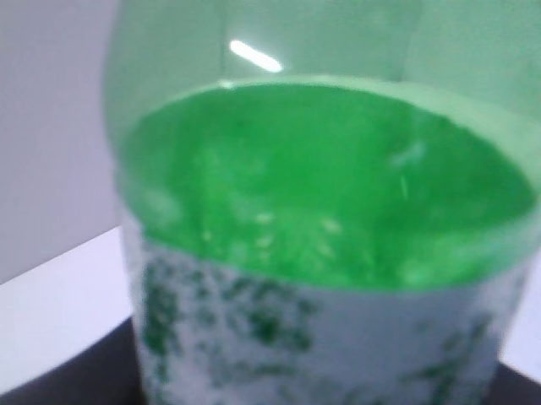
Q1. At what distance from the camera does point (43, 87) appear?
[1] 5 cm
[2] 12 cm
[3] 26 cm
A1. 3

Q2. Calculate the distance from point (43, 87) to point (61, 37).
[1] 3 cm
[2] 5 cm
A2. 1

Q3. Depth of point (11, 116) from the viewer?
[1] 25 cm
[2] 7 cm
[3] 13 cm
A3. 1

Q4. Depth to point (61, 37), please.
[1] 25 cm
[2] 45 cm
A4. 1

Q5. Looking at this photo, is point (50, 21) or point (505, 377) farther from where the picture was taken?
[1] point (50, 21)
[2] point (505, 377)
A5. 1

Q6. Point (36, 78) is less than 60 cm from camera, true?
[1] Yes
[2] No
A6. 1

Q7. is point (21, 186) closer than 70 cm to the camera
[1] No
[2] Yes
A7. 2

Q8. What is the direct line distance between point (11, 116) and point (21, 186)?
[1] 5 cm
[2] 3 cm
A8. 1

